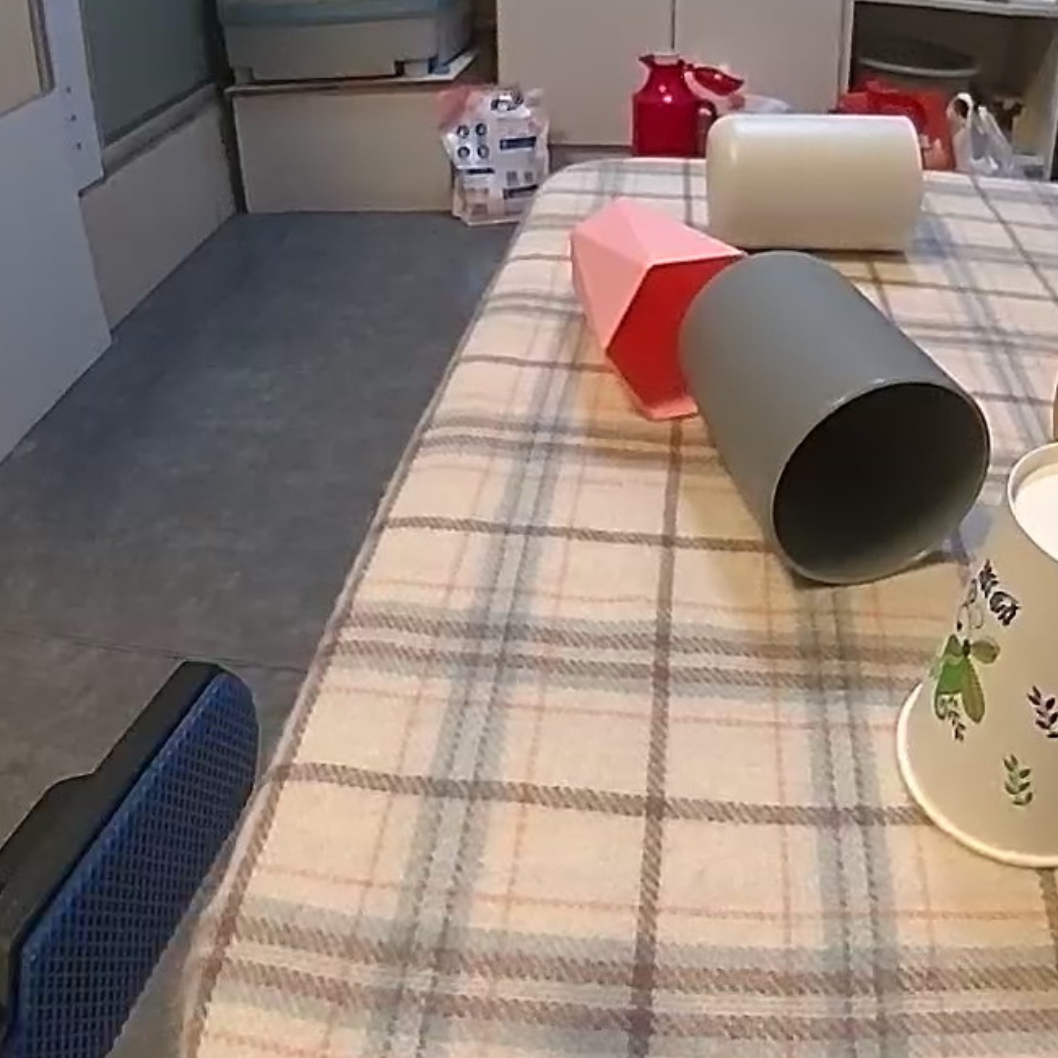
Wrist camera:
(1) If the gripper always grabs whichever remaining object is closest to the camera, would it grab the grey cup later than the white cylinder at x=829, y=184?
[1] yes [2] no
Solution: 2
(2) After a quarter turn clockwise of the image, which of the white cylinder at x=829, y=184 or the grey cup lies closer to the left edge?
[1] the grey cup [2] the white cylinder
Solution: 1
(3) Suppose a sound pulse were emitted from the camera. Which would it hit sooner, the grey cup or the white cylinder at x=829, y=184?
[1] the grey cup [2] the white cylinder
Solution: 1
